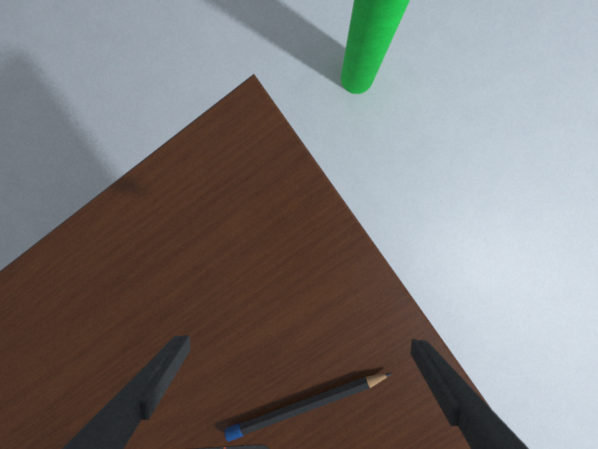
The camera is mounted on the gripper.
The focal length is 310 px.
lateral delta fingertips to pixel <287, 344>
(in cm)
Estimate: 1.0 centimeters to the left.
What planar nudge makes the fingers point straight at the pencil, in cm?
0.1 centimeters to the right and 11.0 centimeters down in the tool frame.
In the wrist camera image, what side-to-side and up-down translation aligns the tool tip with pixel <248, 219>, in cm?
3.8 centimeters to the left and 1.8 centimeters up in the tool frame.
